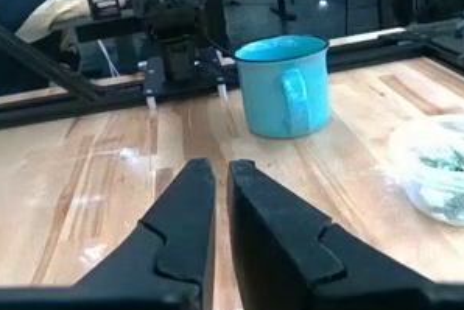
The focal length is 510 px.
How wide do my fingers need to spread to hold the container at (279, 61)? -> Maybe 10 cm.
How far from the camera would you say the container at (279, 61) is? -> Roughly 54 cm from the viewpoint.
